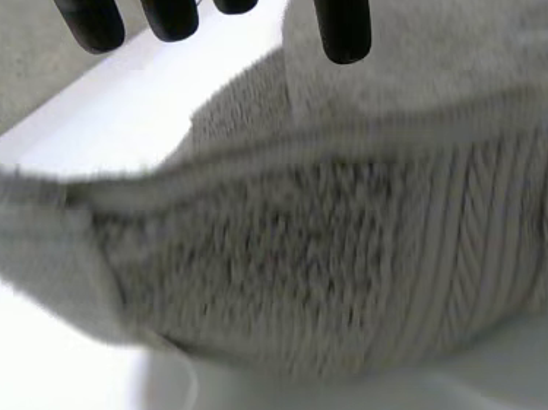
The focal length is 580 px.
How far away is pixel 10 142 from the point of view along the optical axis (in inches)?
24.29

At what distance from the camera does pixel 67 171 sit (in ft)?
1.533

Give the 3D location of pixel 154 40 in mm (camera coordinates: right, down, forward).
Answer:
(-128, -179, 636)

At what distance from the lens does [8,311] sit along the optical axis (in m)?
0.362

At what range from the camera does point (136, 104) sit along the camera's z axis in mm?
504

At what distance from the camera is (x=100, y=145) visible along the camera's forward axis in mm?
477

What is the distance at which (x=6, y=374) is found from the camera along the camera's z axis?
314 mm

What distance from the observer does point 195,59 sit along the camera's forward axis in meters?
0.512

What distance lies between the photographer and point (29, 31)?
25.46 inches

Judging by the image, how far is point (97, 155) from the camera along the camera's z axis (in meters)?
0.465

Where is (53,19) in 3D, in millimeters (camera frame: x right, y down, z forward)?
(-240, -204, 655)
